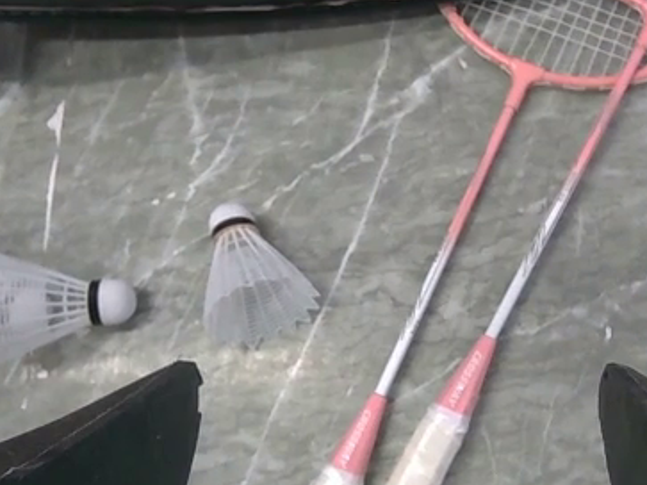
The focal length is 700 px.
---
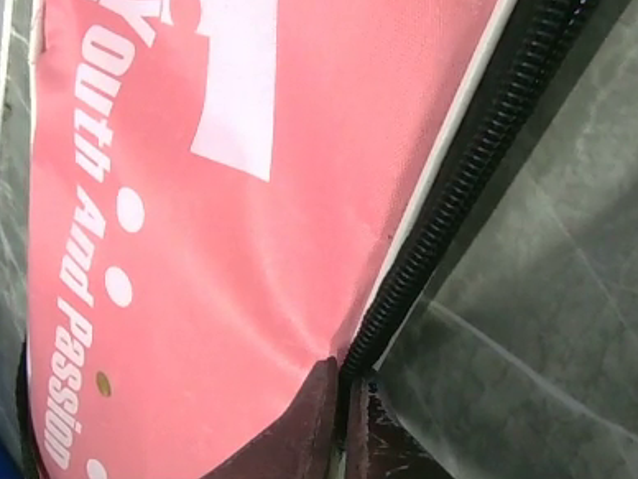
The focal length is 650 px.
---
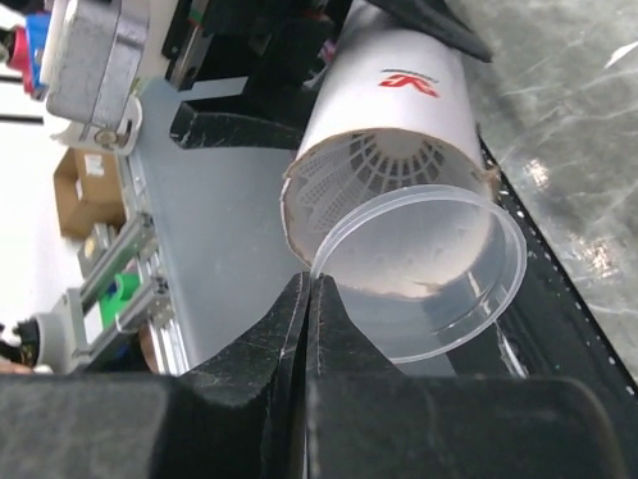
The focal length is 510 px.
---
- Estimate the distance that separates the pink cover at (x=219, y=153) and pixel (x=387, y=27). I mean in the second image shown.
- ~2.3 in
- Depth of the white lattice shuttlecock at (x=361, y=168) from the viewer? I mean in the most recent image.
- ~7.1 in
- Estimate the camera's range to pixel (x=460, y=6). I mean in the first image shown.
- ~17.3 in
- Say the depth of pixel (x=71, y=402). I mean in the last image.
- ~1.3 in
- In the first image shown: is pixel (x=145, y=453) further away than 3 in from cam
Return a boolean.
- True
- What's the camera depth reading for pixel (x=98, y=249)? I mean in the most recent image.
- ~91.9 in
